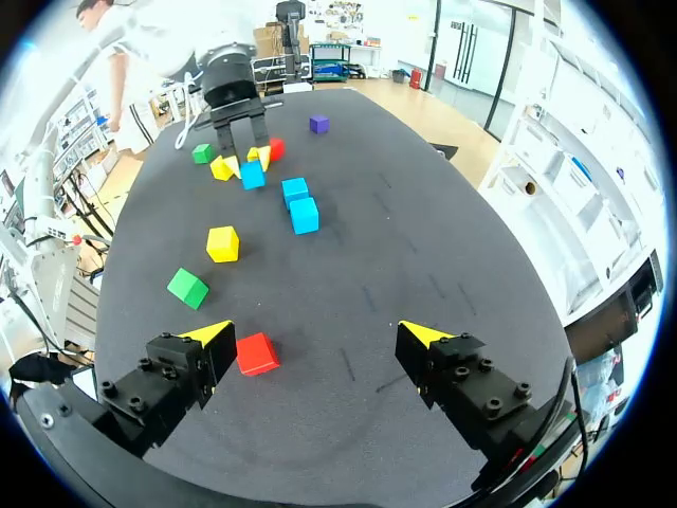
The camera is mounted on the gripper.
what is distance of pixel (141, 271) to the camera
Report lengths in millimetres.
238
From the camera's point of view, which is nearer: the purple cube at (318, 123) or pixel (296, 347)?
pixel (296, 347)
How far is the red cube at (256, 354) from me, looking through this camera? Report lengths in millimetres.
166
Let me check the distance from pixel (141, 271) to the red cube at (256, 354). Report lengths in millimetres.
222
If I'm looking through this camera, how far away is pixel (302, 85)? Report lengths in millimetres.
2060
How far back from the lens is pixel (231, 211)? Report lengths in millimetres.
300
I'm checking: pixel (424, 135) further than 4100 mm from the camera? Yes or no?
no
